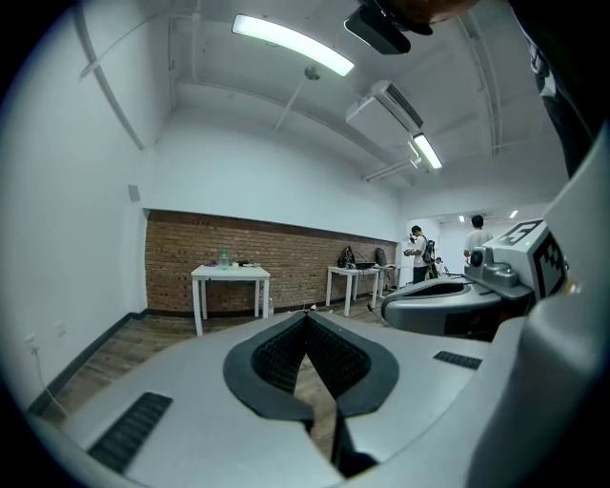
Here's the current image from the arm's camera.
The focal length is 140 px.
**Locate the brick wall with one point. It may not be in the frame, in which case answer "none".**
column 296, row 262

